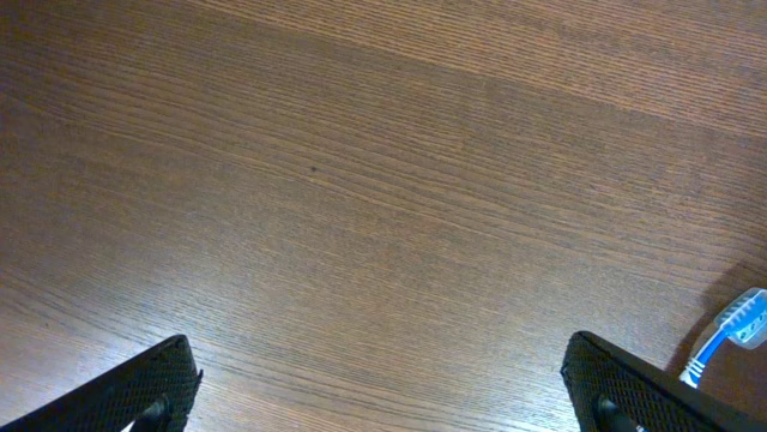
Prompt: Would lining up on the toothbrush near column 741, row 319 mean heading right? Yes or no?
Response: Yes

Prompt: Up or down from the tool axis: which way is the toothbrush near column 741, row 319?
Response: Down

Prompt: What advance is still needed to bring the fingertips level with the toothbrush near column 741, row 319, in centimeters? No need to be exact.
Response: 13 centimeters

